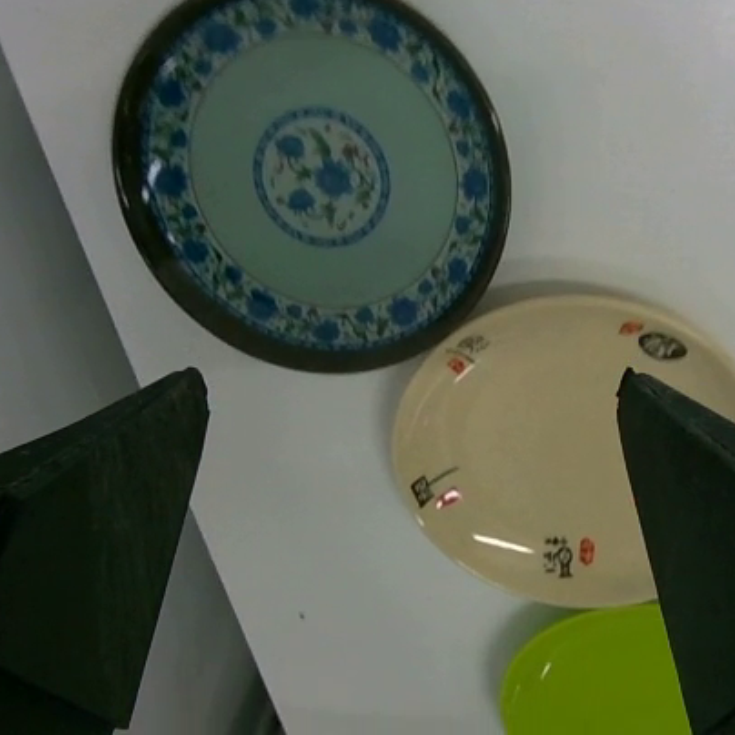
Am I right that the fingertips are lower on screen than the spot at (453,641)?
No.
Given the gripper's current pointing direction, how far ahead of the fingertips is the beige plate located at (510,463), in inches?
Approximately 2.5 in.
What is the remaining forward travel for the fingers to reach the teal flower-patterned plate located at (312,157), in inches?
Approximately 5.2 in.
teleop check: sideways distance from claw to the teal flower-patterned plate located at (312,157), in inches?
1.6 in to the left.
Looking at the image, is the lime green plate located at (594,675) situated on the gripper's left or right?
Right.
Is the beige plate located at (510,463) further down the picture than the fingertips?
Yes.
